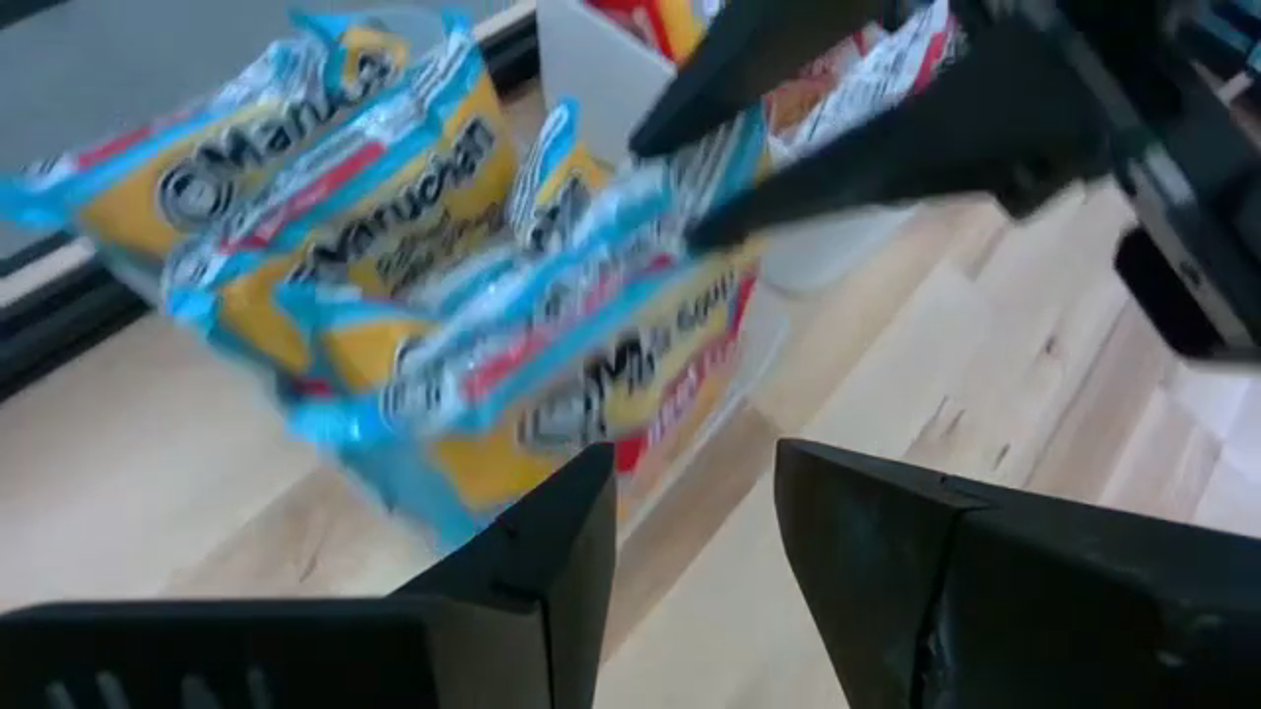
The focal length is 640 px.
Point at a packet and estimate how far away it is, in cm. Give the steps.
Location: (379, 209)
Opposite edges: (220, 345), (499, 105)
Span in pixels = √((499 − 220)² + (345 − 105)²) = 368 px
Real span ≈ 11.4 cm
Distance = focal length × real span / span in pixels = 640 × 11.4 / 368 = 19.8 cm
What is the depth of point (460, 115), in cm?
20.5
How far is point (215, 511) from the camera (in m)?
0.234
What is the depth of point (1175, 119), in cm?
11.5
